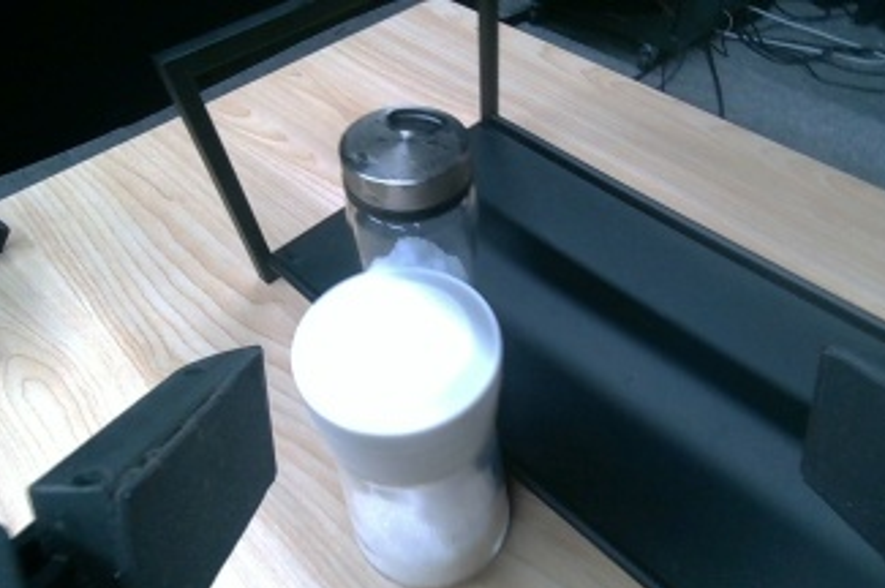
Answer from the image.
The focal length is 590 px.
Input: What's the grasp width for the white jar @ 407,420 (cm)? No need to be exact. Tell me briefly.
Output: Looks like 5 cm.
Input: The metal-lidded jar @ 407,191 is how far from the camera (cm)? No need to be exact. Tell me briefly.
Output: It's about 24 cm away.
